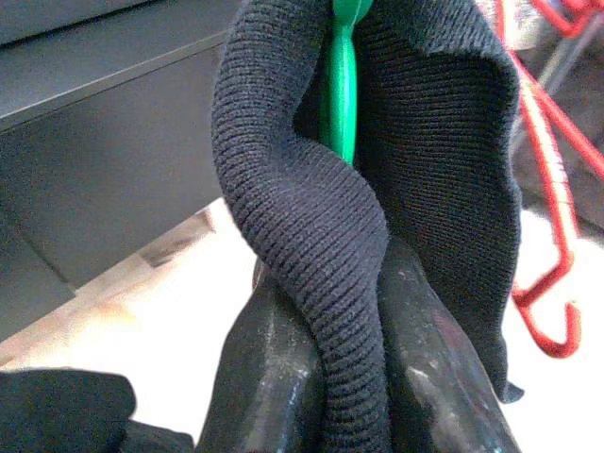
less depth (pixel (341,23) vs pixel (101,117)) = pixel (341,23)
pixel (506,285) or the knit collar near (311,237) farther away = pixel (506,285)
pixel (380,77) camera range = 8 cm
